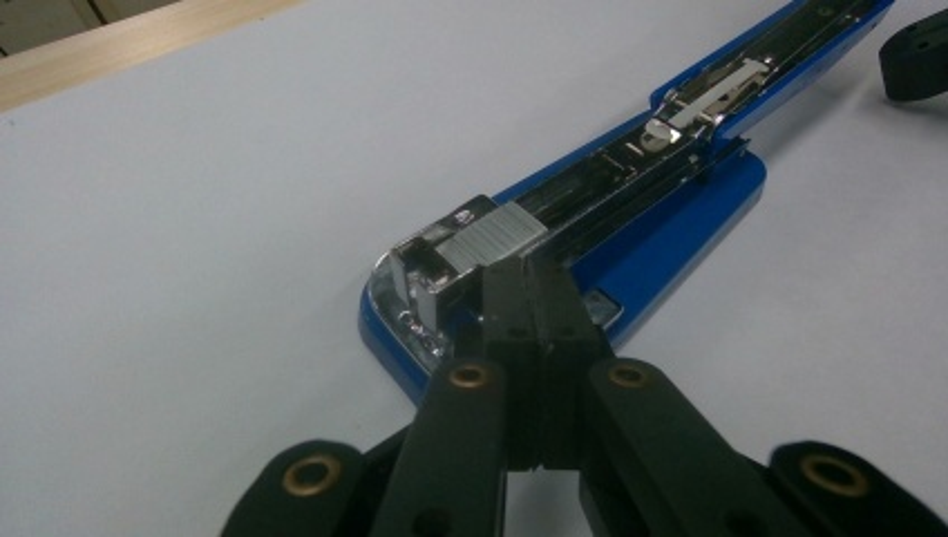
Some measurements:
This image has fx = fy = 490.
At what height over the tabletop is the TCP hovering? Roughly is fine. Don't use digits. two centimetres
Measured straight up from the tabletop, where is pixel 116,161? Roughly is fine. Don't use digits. zero centimetres
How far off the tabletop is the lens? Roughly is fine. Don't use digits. twelve centimetres
